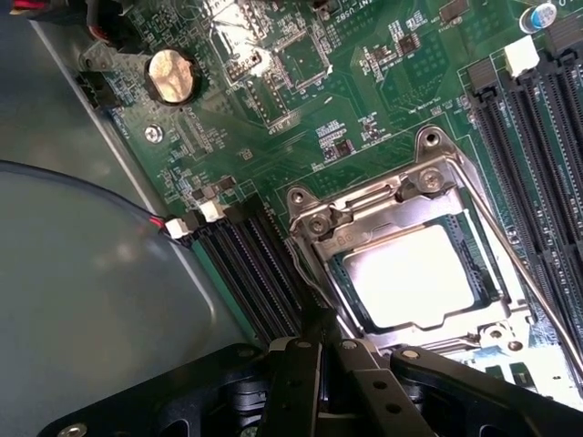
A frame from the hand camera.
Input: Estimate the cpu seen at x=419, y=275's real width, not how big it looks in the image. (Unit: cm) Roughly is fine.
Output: Best guess: 4 cm.
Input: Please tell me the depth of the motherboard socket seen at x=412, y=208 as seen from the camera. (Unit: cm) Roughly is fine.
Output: 13 cm or so.
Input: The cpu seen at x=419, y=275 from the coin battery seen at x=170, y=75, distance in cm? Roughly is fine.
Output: Around 13 cm, point to point.
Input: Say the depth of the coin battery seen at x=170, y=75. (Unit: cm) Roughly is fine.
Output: About 14 cm.
